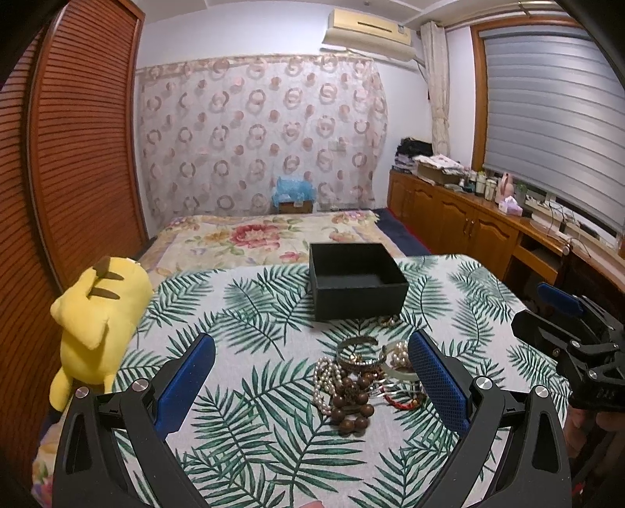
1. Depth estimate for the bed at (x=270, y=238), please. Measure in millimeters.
It's about 1244 millimeters away.
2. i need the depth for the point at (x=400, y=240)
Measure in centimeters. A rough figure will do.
I'd say 124 centimeters.
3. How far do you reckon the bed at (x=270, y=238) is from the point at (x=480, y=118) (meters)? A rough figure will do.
Straight line: 1.97 meters.
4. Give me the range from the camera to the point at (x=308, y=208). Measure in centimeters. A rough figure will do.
Somewhere near 202 centimeters.
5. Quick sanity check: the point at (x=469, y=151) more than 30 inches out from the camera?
yes
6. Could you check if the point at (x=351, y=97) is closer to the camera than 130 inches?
yes
